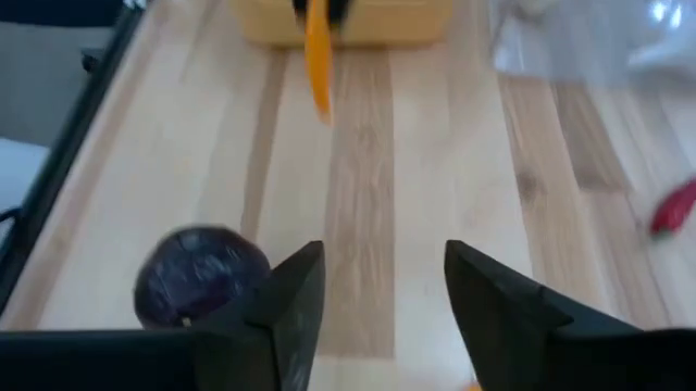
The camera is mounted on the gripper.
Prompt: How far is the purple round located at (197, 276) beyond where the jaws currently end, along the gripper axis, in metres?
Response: 0.045

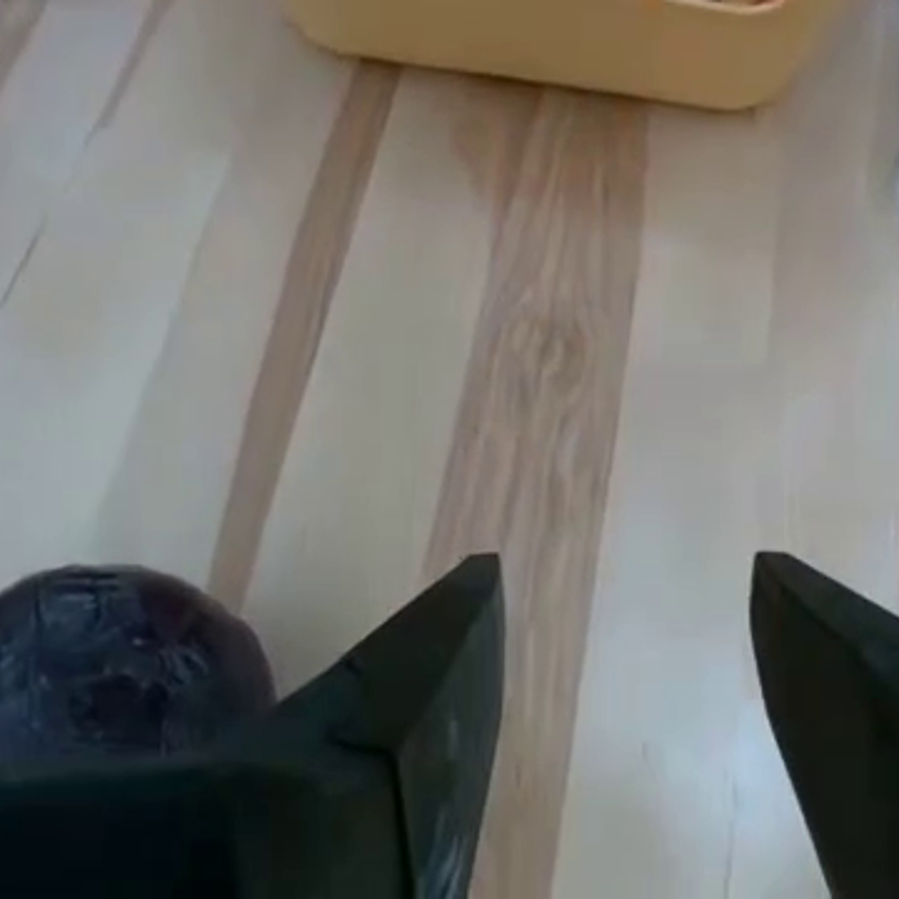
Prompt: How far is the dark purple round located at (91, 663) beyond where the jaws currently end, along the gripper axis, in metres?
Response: 0.031

